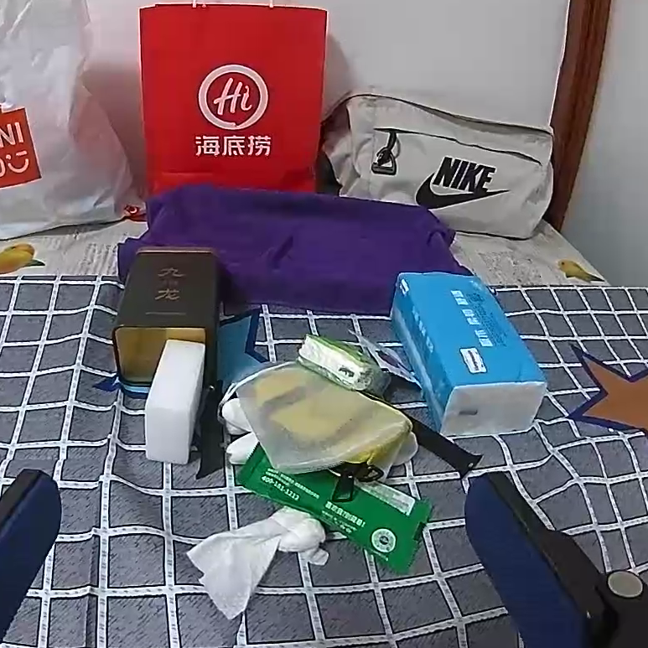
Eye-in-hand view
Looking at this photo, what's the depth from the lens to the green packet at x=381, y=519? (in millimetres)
The camera is 314 mm from the green packet at x=381, y=519.
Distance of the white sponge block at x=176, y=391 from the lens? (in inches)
I'd say 13.2 in.
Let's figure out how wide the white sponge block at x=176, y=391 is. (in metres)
0.034 m
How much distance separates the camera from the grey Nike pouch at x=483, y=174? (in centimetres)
The grey Nike pouch at x=483, y=174 sits about 64.2 cm away.
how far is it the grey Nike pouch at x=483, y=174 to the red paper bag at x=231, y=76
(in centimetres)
It comes to 36.1 cm.
